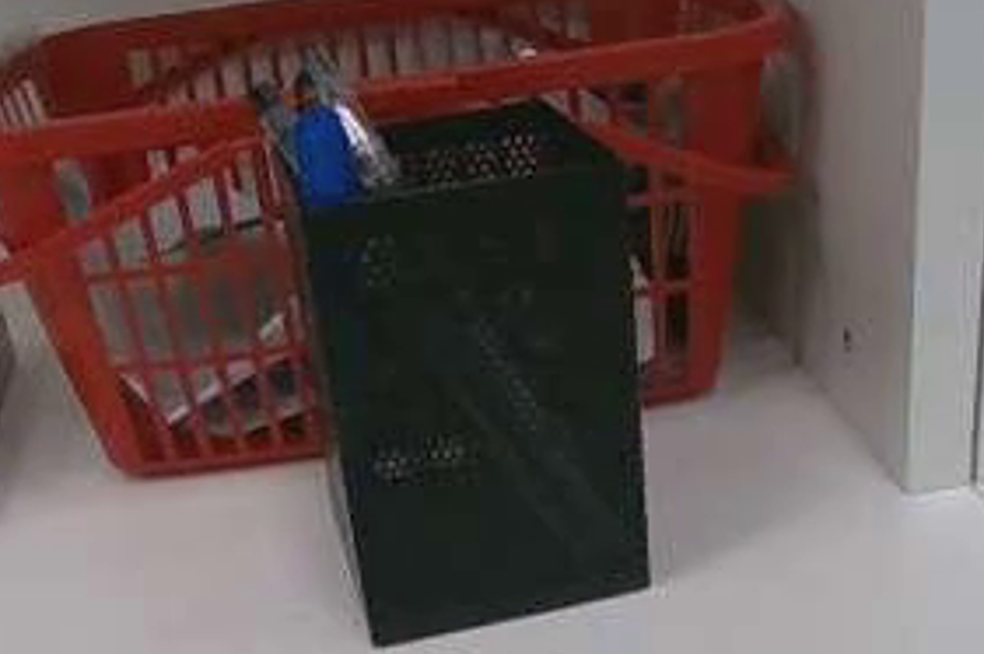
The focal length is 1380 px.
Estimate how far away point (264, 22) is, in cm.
50.9
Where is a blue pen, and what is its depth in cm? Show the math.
Location: (330, 159)
Edge pixels: (314, 105), (333, 205)
Apparent span = sqrt((333 - 314)**2 + (205 - 105)**2) = 102 px
True span ~ 2.0 cm
Depth = focal length * true span / apparent span = 1380 * 2.0 / 102 = 27.1 cm
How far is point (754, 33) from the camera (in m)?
0.376
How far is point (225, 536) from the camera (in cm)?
39.3
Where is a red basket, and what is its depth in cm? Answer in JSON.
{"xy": [208, 306], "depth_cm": 39.2}
